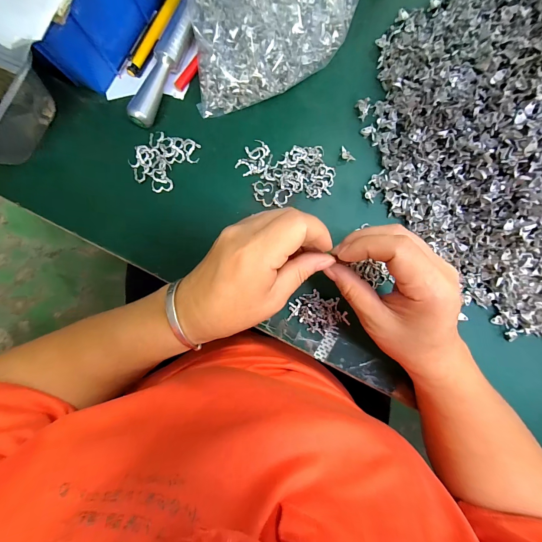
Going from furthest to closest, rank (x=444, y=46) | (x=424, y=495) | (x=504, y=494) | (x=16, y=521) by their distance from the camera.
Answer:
(x=444, y=46), (x=504, y=494), (x=424, y=495), (x=16, y=521)

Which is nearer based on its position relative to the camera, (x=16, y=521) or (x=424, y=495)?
(x=16, y=521)

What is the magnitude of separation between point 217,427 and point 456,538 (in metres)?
0.155

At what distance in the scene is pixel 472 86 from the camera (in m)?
0.226

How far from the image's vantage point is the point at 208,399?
0.627ft

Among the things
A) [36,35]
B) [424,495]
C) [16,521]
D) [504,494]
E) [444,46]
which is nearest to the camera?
[16,521]

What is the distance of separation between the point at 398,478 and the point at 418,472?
2.3cm

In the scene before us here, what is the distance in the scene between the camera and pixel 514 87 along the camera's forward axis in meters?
0.215

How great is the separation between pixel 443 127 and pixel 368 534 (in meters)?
0.304

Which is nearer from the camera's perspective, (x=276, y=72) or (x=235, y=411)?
(x=235, y=411)

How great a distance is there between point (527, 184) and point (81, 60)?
385 mm

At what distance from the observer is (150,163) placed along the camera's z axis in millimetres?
258

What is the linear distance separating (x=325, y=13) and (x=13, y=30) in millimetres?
234

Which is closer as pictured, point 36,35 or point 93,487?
point 93,487

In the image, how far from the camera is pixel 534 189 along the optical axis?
225mm

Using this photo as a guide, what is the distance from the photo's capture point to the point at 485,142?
0.231 m

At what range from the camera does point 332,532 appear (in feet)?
0.513

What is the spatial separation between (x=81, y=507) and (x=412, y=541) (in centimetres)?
17.7

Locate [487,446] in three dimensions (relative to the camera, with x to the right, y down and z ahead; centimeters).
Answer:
(16.5, 13.3, 21.1)

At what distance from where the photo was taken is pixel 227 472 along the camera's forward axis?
0.152 m

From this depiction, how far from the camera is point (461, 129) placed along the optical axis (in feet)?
0.769

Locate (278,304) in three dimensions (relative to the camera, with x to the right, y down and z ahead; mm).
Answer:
(5, 24, 192)

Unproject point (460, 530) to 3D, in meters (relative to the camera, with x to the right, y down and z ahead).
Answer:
(0.115, 0.158, 0.170)
